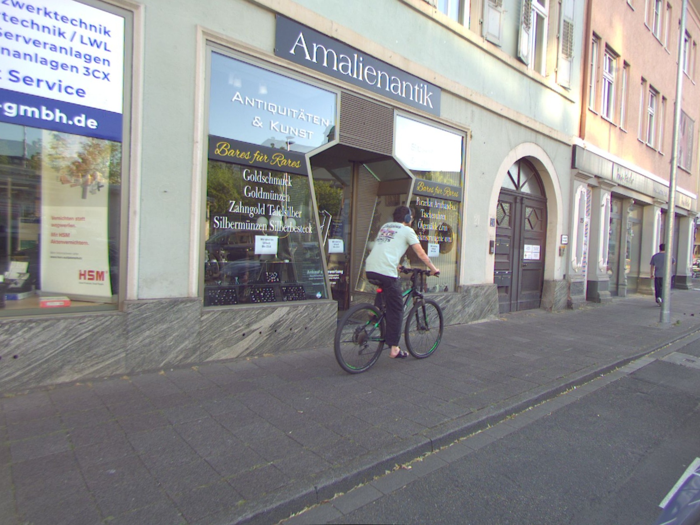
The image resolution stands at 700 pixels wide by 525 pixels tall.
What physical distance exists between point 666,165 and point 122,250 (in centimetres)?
1755

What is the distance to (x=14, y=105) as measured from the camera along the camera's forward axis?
3549 mm

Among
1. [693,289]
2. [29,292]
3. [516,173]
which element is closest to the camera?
[29,292]

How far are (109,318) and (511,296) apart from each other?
25.3ft

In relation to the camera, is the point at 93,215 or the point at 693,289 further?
the point at 693,289

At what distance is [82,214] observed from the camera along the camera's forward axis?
4220mm

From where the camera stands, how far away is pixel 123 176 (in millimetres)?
4107

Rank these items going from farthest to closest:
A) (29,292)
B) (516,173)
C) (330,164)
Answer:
(330,164), (516,173), (29,292)

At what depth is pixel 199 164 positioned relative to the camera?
4.53 m

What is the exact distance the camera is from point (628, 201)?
13.4 metres

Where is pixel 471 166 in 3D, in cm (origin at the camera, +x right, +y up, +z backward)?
(215, 164, -763)

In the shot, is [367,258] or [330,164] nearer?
[367,258]

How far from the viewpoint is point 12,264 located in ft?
14.8

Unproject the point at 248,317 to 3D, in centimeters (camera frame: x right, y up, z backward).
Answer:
(-113, -59, -492)

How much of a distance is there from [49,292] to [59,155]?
4.33 feet

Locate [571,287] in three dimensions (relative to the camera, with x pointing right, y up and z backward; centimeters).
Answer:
(530, -58, -1029)

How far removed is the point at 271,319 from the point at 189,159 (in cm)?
191

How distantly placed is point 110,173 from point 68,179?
477mm

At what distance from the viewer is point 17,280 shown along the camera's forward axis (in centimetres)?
435

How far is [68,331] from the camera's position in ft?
12.5

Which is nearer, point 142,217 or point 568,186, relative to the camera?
point 142,217

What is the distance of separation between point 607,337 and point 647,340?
578 mm

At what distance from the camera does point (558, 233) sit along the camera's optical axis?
33.0 ft
